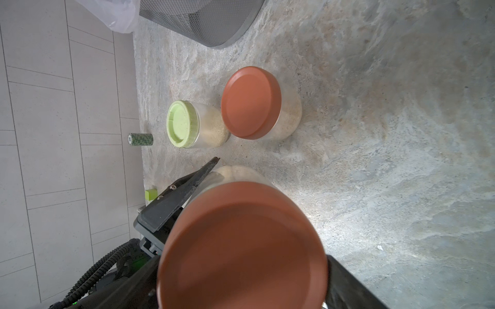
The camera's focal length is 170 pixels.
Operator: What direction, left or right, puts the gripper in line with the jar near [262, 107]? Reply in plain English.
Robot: Compared with the jaws, the jar near [262, 107] is off to the right.
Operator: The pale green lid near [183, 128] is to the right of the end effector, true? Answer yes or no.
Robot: No.
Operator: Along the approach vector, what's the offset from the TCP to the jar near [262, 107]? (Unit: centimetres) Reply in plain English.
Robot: The approach-axis offset between the TCP and the jar near [262, 107] is 14.9 centimetres.
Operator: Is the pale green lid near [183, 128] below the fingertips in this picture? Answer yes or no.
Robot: No.
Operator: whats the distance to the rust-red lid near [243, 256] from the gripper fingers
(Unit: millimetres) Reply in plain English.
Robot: The straight-line distance between the gripper tips and the rust-red lid near [243, 256] is 21 millimetres.
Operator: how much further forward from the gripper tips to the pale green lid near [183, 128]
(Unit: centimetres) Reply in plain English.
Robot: Ignoring sideways offset, the pale green lid near [183, 128] is ahead of the fingertips along the gripper's axis by 25.7 centimetres.
